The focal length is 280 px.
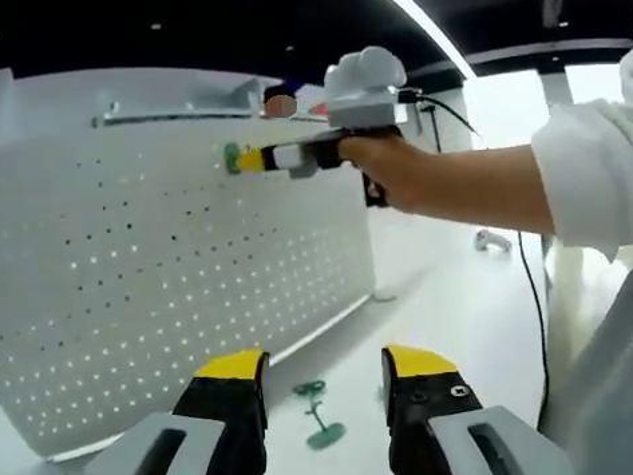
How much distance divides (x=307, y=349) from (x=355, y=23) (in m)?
3.579

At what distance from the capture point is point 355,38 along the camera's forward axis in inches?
118.83

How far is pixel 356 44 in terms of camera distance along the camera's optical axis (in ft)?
10.454

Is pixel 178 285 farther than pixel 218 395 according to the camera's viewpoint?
Yes

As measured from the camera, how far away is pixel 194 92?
2.606m

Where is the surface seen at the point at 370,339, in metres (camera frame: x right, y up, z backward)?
(0.089, -0.172, -0.452)

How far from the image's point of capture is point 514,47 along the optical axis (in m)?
3.070

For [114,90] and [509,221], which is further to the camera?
[114,90]

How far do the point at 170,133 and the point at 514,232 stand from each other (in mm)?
1019

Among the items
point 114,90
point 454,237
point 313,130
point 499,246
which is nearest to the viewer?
point 313,130

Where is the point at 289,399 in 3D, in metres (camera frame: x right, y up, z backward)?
(-0.036, -0.216, -0.335)

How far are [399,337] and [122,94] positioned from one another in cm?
300.5

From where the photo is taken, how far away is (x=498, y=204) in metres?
0.191

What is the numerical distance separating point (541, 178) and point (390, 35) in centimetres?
402.8

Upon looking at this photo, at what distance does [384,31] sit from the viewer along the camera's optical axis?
2.954 metres

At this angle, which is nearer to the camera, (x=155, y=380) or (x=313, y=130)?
(x=155, y=380)

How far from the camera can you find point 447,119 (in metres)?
4.626

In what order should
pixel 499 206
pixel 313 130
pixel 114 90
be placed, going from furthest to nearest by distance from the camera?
pixel 114 90, pixel 313 130, pixel 499 206

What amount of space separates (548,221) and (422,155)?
0.411 ft

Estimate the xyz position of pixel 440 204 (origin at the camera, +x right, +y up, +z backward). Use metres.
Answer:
(0.105, 0.027, -0.222)

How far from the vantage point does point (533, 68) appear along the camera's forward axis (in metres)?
3.378

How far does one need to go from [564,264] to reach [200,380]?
2.911 metres

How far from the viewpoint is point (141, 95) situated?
2180 millimetres
